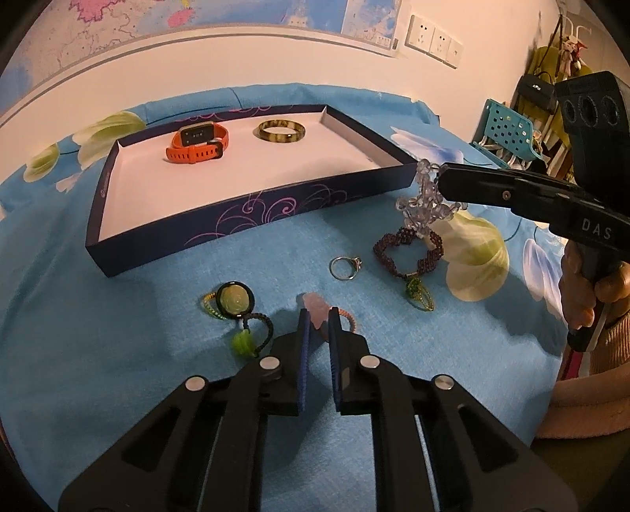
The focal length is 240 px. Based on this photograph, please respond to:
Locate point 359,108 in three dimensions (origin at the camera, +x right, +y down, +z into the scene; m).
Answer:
(0.087, -0.295, 0.423)

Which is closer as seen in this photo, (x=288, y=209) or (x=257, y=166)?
(x=288, y=209)

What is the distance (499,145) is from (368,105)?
2.323 ft

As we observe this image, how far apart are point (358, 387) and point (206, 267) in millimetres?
116

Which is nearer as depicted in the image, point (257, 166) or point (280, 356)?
point (280, 356)

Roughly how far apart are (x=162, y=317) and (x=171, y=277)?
0.03 m

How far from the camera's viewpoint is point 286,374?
0.250 feet

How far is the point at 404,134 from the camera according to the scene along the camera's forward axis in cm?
37.3

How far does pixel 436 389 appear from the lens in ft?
0.20

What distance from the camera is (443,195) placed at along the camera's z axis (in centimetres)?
12.2

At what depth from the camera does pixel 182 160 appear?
20.6cm

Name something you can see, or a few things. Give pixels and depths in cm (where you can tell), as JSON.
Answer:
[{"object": "shallow dark-blue tray", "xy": [244, 214], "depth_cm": 15.6}, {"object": "pale pink stone pendant", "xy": [315, 305], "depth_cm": 13.5}, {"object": "green disc pendant", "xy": [236, 301], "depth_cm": 12.4}, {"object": "teal basket", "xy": [506, 131], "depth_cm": 64.1}, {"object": "mottled bangle", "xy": [282, 130]}, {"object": "clear crystal bead bracelet", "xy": [423, 205]}]

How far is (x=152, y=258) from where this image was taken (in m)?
0.13

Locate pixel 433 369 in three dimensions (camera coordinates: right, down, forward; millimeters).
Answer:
(69, 69, 121)

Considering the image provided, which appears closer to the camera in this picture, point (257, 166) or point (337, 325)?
point (337, 325)

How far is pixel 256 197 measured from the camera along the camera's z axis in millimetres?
150

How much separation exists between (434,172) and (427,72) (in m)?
0.57

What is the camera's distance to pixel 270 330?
0.405ft
